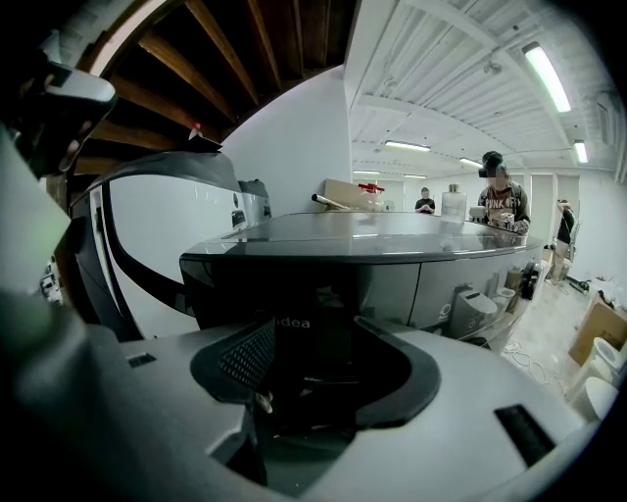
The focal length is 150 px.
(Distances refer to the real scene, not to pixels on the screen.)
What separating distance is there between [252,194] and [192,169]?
2.253 feet

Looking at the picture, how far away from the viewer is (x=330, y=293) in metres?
0.088

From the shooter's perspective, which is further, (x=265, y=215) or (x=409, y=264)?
(x=265, y=215)

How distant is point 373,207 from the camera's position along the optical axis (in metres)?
0.900

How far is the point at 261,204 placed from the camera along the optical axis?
3.419 ft

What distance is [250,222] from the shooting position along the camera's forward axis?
954 millimetres

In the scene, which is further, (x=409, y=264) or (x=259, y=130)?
(x=259, y=130)

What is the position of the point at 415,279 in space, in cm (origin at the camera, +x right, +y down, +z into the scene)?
(6.6, 2.2, 8.4)

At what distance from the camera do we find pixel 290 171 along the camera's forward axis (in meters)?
1.375

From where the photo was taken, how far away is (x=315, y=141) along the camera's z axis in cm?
130.1

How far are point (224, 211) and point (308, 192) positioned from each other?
116.7 centimetres

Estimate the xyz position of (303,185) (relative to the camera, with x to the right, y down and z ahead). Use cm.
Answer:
(-11.4, -61.1, 142.9)

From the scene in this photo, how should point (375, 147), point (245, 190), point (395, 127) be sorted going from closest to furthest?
point (245, 190)
point (395, 127)
point (375, 147)

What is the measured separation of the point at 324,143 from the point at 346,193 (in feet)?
1.841

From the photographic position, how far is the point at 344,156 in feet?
4.488

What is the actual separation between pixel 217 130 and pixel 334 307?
1862 millimetres

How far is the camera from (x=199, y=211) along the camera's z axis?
0.979 ft

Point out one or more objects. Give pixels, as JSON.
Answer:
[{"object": "dark panel", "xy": [316, 377]}]
